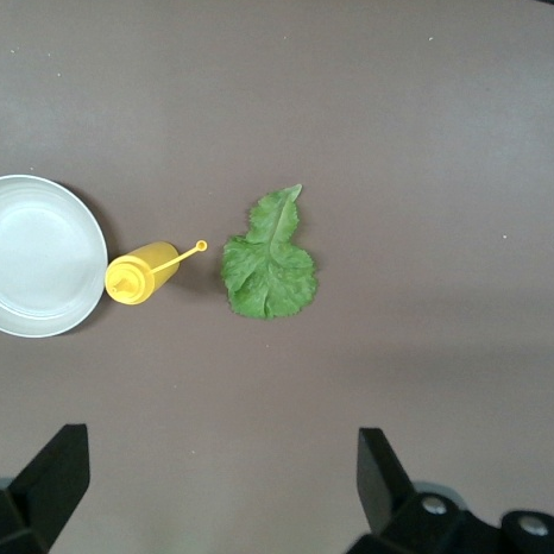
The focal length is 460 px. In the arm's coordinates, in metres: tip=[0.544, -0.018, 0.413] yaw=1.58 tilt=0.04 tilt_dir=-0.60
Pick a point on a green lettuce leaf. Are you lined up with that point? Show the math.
Green lettuce leaf: pixel (269, 274)
Where the gripper would land: (253, 270)
Offset right in the picture ≈ 0.019 m
Offset up in the picture ≈ -0.004 m
Picture right, in the arm's axes = (cos(yaw), sin(yaw)) = (cos(1.58), sin(1.58)) = (-0.009, 1.000)
Picture up, in the arm's axes = (-sin(yaw), cos(yaw)) = (-1.000, -0.009)
Move = offset right × picture right + offset up × picture up = 0.019 × (-0.009, 1.000) + (-0.004) × (-1.000, -0.009) = (0.004, 0.019) m
New position = tip + move = (0.544, -0.018) + (0.004, 0.019) = (0.548, 0.001) m
Length of the move = √(0.004² + 0.019²) = 0.019 m
Lined up (within 0.02 m)? 0.019 < 0.02, so yes
